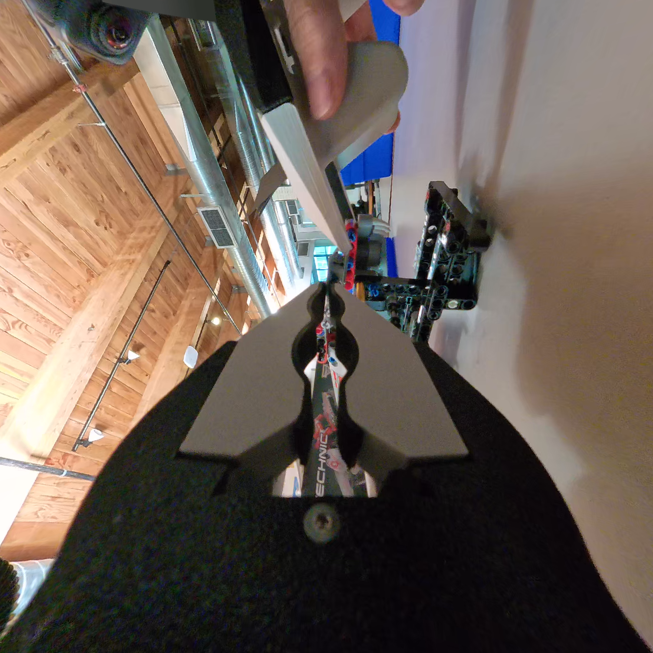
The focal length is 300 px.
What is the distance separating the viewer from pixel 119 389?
10.818 feet

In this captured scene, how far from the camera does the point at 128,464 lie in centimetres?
6.3

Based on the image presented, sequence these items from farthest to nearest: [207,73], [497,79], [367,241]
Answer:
[207,73]
[367,241]
[497,79]

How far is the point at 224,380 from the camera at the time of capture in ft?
0.272

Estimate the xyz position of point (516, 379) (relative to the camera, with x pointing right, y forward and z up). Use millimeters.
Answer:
(75, 120, -21)

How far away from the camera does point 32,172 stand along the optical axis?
2.386 metres

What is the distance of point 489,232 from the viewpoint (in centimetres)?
13.9

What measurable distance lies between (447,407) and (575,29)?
4.26 inches

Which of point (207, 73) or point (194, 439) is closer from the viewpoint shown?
point (194, 439)

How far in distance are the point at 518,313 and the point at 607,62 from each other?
0.074 metres

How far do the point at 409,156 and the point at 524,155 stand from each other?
11.22 inches

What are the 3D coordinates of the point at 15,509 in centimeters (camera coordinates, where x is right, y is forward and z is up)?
(-199.9, 194.1, -117.6)

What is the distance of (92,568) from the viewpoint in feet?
0.158

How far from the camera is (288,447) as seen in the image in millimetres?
70

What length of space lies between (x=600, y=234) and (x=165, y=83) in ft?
13.155

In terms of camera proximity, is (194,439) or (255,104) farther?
(255,104)

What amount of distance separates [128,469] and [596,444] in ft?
0.371

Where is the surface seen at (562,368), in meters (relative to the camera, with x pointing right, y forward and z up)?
(0.072, 0.092, -0.013)

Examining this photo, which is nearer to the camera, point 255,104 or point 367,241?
point 255,104

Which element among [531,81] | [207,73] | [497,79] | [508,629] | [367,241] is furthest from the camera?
[207,73]

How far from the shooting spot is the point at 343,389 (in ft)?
0.264

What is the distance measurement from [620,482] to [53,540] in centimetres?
387.5

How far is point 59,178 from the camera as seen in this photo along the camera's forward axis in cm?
261.7
